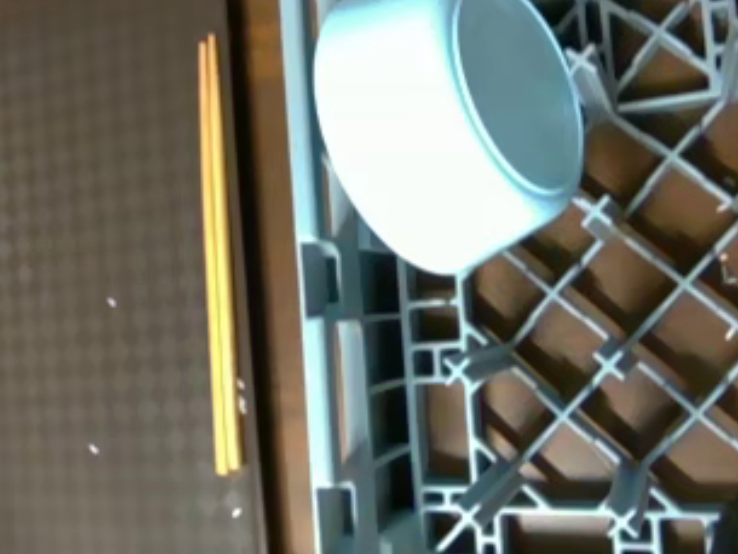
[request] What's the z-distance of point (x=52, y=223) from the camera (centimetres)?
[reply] Approx. 47.5 centimetres
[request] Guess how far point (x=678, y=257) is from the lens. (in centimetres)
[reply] Approx. 34.8 centimetres
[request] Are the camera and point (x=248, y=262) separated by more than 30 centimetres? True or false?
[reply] True
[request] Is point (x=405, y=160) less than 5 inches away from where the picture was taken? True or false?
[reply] False
